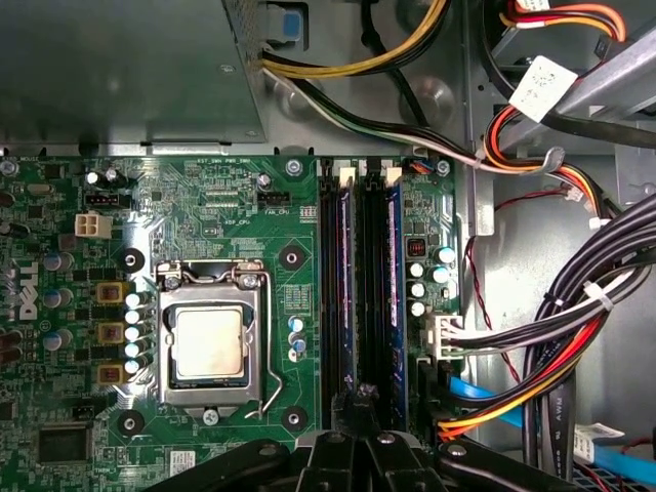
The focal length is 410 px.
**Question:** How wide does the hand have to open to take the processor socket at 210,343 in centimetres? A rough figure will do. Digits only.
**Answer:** 3

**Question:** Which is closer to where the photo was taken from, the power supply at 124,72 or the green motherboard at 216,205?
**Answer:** power supply

